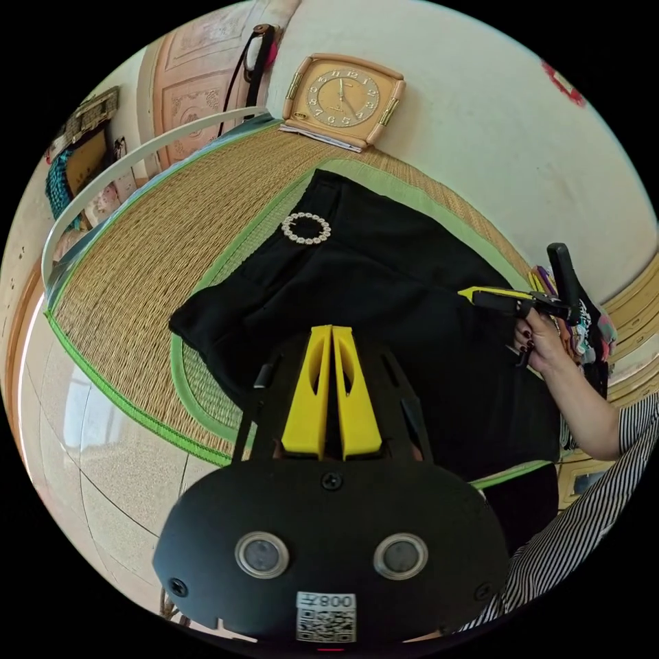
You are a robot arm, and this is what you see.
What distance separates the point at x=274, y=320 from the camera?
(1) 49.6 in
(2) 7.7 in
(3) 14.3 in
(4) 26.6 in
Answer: 2
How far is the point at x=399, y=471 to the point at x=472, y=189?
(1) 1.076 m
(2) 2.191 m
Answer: 1
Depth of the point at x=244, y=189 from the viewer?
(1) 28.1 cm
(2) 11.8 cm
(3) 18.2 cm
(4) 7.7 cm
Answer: 1
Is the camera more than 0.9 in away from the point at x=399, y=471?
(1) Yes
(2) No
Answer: 1
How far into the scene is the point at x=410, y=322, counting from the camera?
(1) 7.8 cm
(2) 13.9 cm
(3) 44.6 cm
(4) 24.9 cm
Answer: 4
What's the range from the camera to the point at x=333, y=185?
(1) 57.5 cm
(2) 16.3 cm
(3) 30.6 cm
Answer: 3
